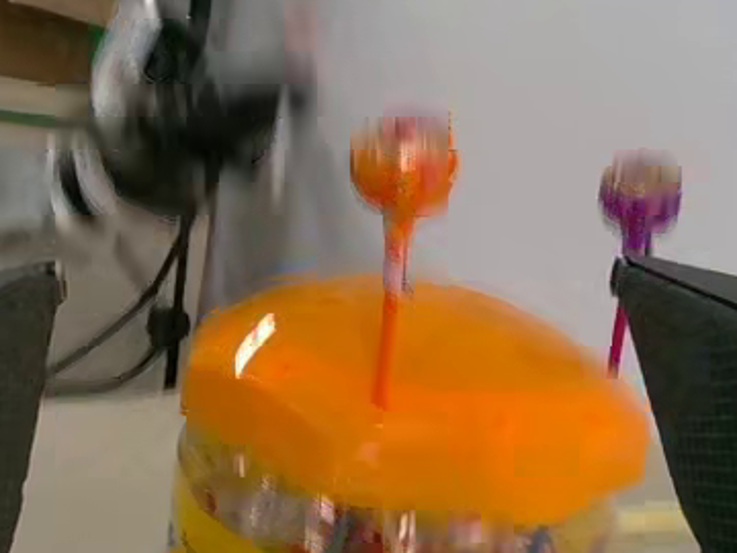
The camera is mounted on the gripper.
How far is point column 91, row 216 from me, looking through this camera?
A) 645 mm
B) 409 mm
B
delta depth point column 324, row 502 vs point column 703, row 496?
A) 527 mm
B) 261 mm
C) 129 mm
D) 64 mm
C
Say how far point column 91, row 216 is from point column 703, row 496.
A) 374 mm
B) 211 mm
A
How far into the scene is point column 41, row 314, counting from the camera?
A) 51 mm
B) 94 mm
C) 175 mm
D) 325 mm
B
